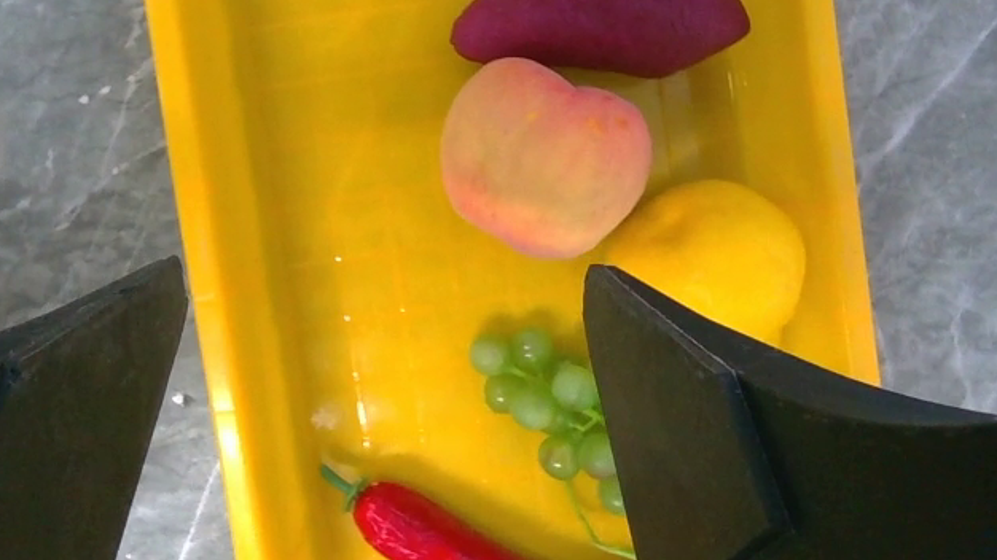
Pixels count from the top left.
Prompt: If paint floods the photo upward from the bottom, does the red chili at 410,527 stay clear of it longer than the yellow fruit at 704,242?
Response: no

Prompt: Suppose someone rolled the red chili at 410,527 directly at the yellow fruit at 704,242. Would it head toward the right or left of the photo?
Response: right

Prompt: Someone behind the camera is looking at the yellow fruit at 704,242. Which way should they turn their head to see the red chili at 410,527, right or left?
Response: left

